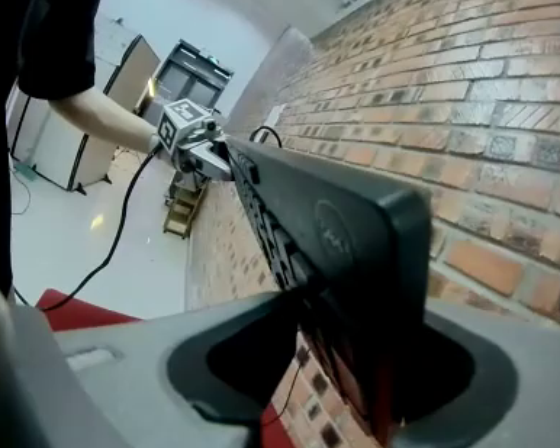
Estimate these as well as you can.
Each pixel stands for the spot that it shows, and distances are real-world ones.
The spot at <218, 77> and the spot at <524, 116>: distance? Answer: 671.0 centimeters
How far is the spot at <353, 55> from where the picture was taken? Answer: 74.5 centimeters
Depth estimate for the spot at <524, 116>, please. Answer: 17.5 centimeters
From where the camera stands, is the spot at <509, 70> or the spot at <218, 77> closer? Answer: the spot at <509, 70>
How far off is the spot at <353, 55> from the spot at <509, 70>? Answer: 73.1 centimeters
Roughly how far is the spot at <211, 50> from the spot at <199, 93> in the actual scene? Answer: 121.3 centimeters
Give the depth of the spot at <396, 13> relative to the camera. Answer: 55.9 centimeters
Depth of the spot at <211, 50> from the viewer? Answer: 487.4 centimeters
